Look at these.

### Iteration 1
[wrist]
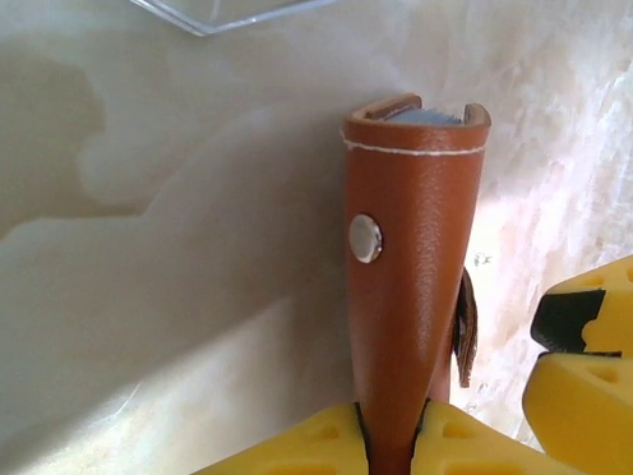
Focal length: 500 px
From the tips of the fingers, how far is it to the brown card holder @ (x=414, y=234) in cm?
4.6 centimetres

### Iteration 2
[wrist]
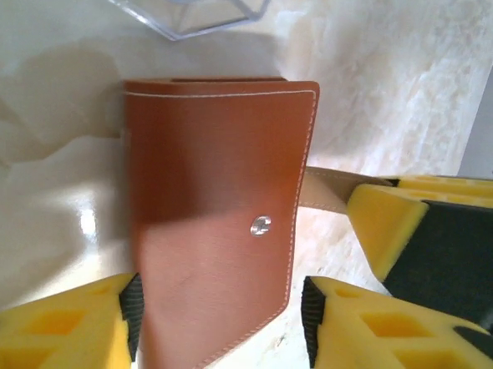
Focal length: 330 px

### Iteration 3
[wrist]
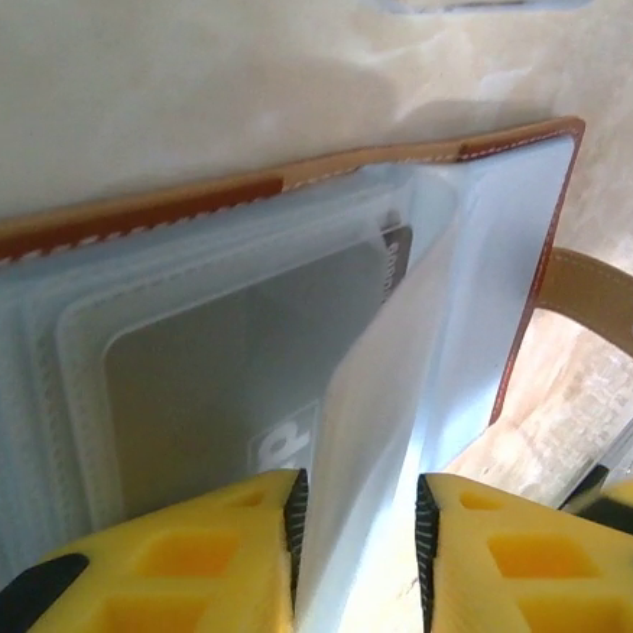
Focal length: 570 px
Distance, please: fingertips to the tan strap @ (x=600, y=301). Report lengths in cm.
10.5 centimetres
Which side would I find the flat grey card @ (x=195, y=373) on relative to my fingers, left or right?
Left

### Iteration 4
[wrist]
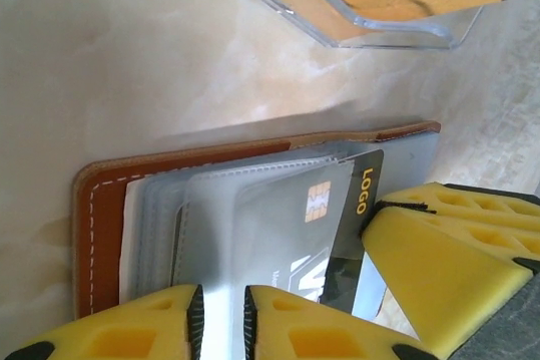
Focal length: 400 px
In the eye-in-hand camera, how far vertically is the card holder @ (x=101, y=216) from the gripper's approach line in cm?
Up 3.0 centimetres
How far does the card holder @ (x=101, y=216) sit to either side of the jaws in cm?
Left 2.3 centimetres

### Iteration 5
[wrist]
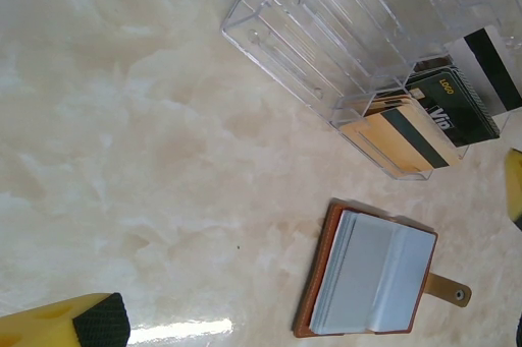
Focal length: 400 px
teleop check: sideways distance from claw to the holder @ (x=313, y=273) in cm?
Left 0.6 centimetres
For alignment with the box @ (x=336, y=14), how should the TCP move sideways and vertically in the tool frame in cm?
Right 0.9 centimetres; up 4.7 centimetres
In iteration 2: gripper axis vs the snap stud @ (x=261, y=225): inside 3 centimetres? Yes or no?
Yes

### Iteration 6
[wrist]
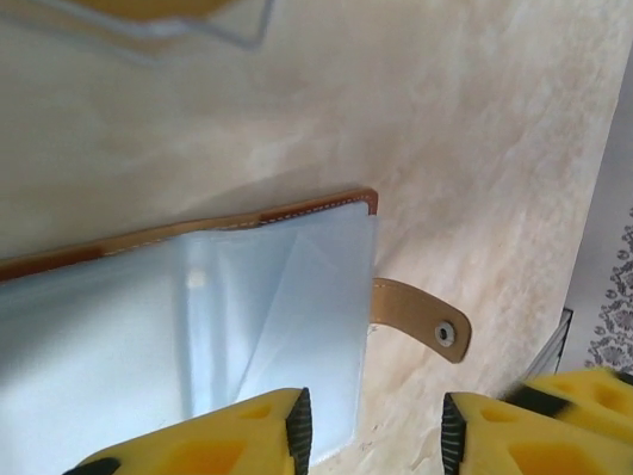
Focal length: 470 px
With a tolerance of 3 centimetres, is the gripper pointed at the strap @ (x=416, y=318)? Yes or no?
No
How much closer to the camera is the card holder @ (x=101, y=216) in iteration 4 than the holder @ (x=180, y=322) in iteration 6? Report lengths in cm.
4.3 centimetres
